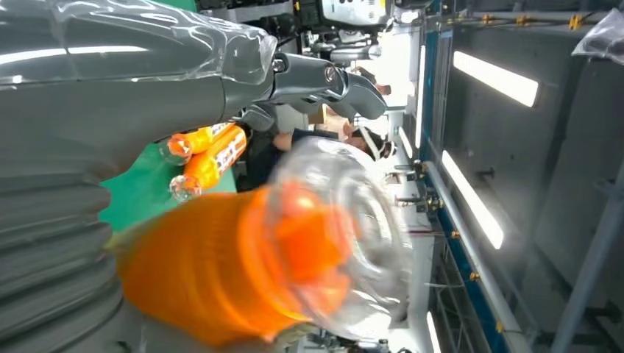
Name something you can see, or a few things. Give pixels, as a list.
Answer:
- bottle [221,273]

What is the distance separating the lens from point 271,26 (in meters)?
1.474
